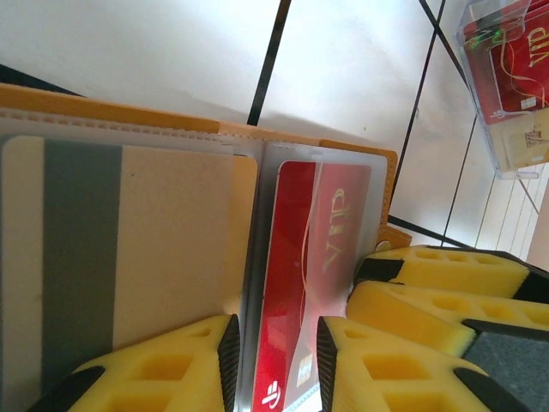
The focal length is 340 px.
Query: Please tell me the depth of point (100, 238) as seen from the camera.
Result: Estimated at 6.3 centimeters.
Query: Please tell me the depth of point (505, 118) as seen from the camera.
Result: Estimated at 24.6 centimeters.
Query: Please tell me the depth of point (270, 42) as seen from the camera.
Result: Estimated at 9.7 centimeters.
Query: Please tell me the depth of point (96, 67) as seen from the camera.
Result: Estimated at 6.7 centimeters.
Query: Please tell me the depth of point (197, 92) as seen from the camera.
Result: Estimated at 8.4 centimeters.
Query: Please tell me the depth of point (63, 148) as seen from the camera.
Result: Estimated at 5.6 centimeters.
